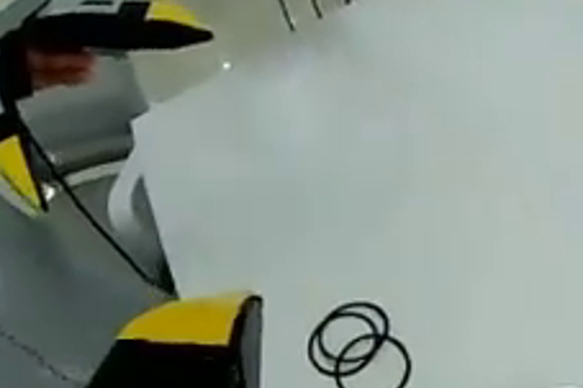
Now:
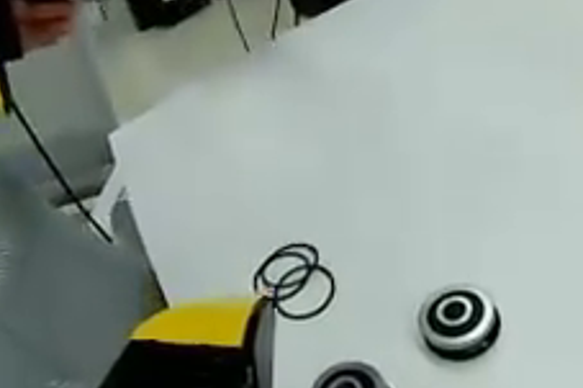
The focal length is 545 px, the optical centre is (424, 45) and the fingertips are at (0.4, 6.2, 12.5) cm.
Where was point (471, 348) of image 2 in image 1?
out of view
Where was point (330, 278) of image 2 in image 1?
[404, 355]
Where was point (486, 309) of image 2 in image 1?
out of view
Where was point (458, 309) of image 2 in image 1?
out of view
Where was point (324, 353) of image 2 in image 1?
out of view
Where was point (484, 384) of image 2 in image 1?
out of view
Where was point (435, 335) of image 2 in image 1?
out of view
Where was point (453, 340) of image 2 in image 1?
out of view
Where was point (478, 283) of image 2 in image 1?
out of view
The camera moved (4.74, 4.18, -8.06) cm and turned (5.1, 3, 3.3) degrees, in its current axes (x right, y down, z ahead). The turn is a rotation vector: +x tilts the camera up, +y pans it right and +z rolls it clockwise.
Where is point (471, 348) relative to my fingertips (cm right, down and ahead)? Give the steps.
In image 1: out of view, so can't triangulate
Estimated depth ≈ 25.2 cm
Right of the camera ≈ 2.5 cm
Down from the camera ≈ 15.8 cm
Offset = (right, down, depth) − fingertips = (2.5, 15.8, 25.2) − (0.4, 6.2, 12.5) = (2.1, 9.6, 12.7) cm
Is that point where the fingertips would close? no
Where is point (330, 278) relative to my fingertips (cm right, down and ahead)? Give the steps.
In image 1: (404, 355)
Lens distortion: too large to triangulate
Estimated depth ≈ 33.2 cm
Right of the camera ≈ -6.2 cm
Down from the camera ≈ 15.3 cm
Offset = (right, down, depth) − fingertips = (-6.2, 15.3, 33.2) − (0.4, 6.2, 12.5) = (-6.6, 9.1, 20.7) cm
Is that point where the fingertips would close? no
